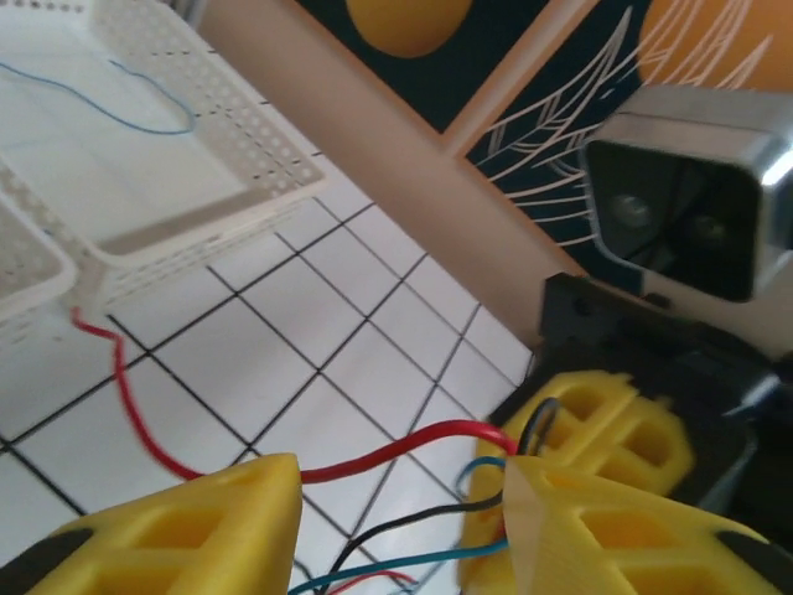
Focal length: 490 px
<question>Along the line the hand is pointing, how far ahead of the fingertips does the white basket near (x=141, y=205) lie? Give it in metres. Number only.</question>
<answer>0.349</answer>
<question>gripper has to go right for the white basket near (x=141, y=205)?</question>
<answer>No.</answer>
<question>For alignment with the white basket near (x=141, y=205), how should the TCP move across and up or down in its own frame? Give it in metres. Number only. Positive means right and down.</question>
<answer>-0.225, 0.043</answer>
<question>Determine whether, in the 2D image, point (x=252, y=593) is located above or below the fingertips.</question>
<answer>Below.</answer>
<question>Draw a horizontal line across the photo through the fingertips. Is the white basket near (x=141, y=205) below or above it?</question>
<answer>Above.</answer>
